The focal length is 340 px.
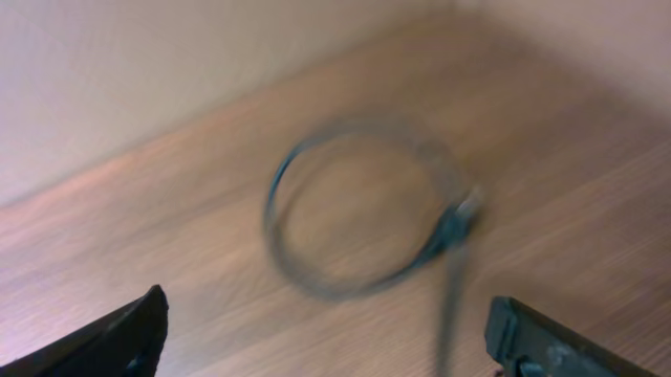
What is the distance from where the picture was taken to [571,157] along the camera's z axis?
0.240 m

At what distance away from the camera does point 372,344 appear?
0.201 m

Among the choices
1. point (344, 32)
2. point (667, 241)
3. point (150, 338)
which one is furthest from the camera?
point (344, 32)

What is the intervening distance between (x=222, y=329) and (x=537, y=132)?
26.9 centimetres

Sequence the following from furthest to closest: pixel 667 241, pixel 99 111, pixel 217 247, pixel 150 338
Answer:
pixel 99 111 > pixel 217 247 > pixel 667 241 > pixel 150 338

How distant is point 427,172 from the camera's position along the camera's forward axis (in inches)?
10.24

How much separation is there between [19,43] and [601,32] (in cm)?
48.0

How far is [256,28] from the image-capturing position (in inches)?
13.44

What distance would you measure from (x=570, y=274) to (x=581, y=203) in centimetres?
5.2

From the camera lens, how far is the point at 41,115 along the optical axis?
31.0 centimetres

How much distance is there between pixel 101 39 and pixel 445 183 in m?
0.311

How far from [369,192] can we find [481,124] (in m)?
0.108

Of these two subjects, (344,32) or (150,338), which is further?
(344,32)

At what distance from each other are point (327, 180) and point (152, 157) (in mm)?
189

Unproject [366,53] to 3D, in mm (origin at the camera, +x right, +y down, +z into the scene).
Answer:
(36, -142, 360)

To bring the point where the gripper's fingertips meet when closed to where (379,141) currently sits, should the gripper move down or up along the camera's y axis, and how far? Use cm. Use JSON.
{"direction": "up", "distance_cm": 7.3}

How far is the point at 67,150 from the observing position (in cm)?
34.1

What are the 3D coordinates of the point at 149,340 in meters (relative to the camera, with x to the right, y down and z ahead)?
(-0.045, 0.037, 0.082)

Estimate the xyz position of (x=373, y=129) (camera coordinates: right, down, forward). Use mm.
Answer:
(36, -51, 297)

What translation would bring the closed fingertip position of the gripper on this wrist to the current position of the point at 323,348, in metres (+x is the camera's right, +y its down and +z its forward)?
(-0.005, 0.063, 0.111)

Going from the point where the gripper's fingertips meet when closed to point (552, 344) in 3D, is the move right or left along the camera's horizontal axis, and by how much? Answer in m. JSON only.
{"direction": "right", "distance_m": 0.045}

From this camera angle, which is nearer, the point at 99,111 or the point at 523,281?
the point at 523,281

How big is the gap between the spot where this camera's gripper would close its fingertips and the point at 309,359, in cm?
12.9

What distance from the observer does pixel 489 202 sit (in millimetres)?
235

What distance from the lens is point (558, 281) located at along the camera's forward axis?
198 millimetres

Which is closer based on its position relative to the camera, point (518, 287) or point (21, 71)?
point (518, 287)

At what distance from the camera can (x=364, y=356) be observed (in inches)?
7.80
